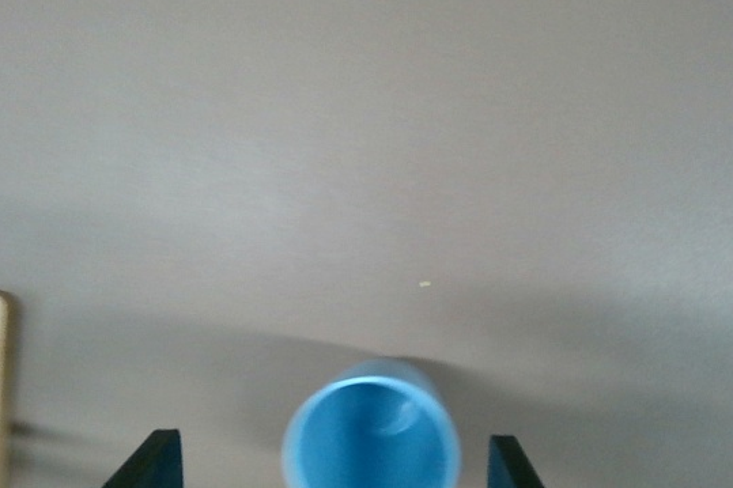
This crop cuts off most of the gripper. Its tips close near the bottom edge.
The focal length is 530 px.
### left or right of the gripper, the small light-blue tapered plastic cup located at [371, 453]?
Right, that's it.

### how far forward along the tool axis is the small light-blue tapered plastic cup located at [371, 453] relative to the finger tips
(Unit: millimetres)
Estimated 161 mm.

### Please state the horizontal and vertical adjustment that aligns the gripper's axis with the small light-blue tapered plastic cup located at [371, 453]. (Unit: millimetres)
Move 12 mm to the right and 70 mm down.

